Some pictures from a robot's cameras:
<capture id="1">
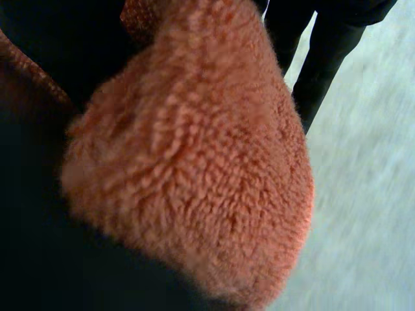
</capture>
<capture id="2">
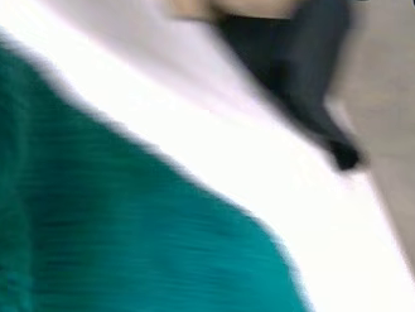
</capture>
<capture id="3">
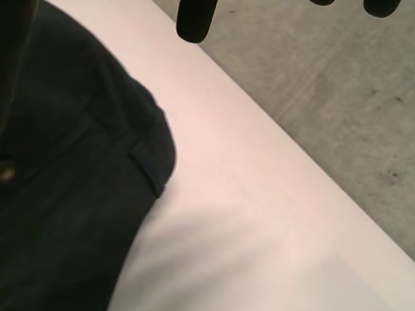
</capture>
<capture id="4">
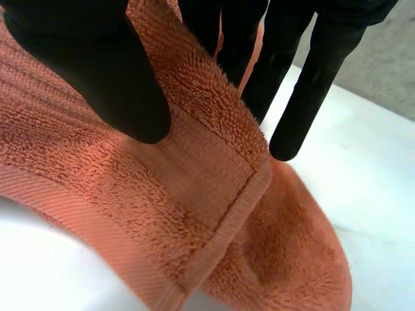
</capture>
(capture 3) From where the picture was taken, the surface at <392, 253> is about 586 millimeters away.
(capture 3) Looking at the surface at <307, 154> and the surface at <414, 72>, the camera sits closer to the surface at <414, 72>.
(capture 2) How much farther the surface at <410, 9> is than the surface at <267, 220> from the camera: 399 millimeters.
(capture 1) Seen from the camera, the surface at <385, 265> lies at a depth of 435 millimeters.
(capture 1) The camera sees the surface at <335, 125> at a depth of 511 millimeters.
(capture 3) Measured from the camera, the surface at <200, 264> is 346 millimeters away.
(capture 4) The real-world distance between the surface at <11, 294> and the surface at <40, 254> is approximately 19 millimeters.
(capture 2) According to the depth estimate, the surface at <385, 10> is 792 millimeters from the camera.
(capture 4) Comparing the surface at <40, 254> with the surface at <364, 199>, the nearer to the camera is the surface at <40, 254>.
